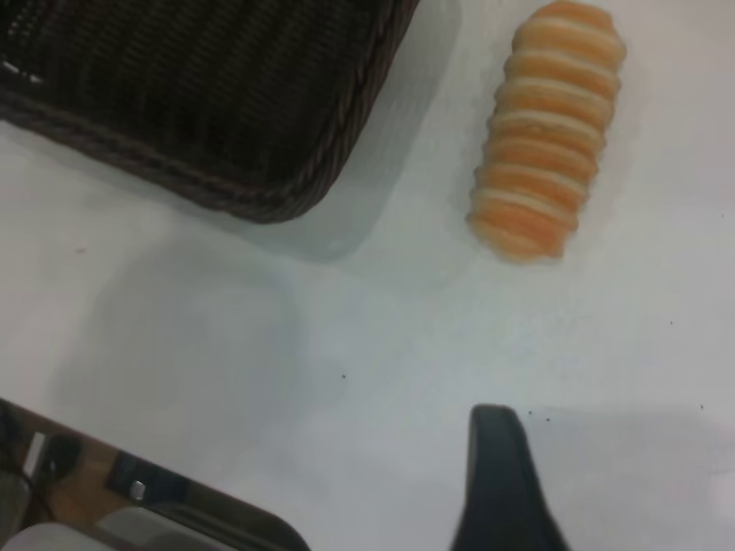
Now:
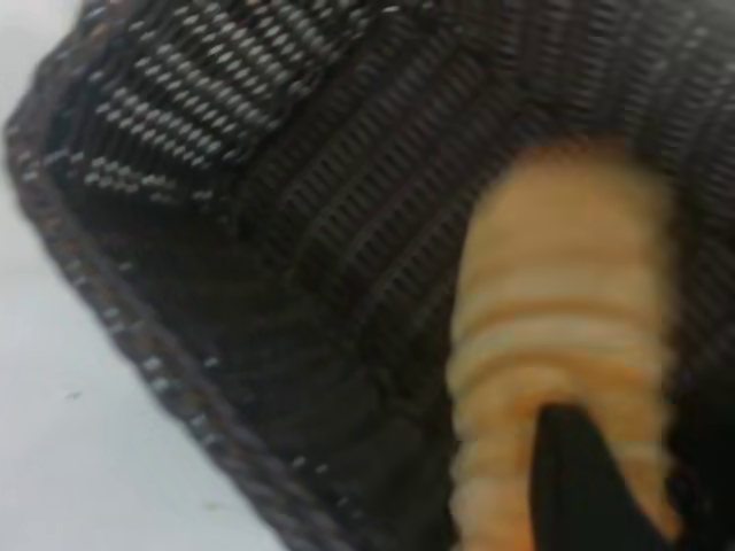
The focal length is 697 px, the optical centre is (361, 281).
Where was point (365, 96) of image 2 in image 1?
out of view
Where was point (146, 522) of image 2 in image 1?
[48, 289]
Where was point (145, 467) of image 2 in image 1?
[36, 259]
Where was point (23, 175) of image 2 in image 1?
out of view
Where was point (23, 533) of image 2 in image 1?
out of view
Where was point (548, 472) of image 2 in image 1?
on the gripper
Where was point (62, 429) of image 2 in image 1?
out of view
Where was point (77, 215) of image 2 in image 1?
out of view
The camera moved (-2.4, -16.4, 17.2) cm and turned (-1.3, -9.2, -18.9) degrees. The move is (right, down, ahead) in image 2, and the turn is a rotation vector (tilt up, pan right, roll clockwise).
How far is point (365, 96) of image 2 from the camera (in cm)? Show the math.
In image 1: out of view, so can't triangulate
Estimated depth ~ 30.9 cm
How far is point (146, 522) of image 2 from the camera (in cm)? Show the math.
In image 1: (48, 289)
Lens distortion: small
With the camera's turn undone = (48, 289) rotated by (1.3, 9.2, 18.9) degrees = (188, 195)
Disparity in y = 195 - 522 = -327 px
Pixels from centre = 195 - 281 = -86 px
Depth = (focal length * move down - pixels from centre * move ahead) / disparity = (697 * (-16.4) - (-86) * 17.2) / (-327) = (-11430.8 - (-1479.2)) / (-327) = -9951.6 / (-327) = 30.4 cm
